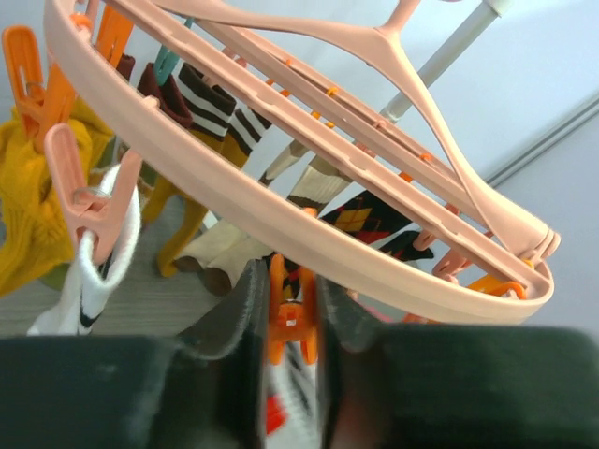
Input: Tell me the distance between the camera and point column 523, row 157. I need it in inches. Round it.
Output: 35
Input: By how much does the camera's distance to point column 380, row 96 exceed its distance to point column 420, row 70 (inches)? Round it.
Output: 10
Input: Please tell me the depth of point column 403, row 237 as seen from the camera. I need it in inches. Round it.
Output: 15
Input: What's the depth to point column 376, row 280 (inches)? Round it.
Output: 5
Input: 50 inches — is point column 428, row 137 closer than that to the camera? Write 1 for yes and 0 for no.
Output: 1
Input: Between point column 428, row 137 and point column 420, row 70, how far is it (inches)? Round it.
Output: 17
